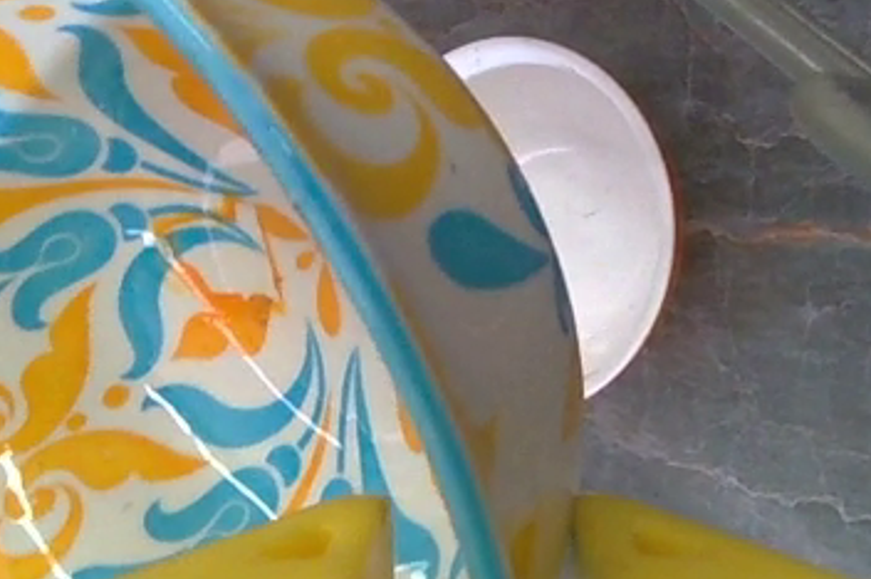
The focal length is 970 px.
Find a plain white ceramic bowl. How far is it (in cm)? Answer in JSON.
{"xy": [607, 209], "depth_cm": 33.3}
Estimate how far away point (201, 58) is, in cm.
6.0
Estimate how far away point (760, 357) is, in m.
0.311
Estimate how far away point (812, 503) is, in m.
0.301
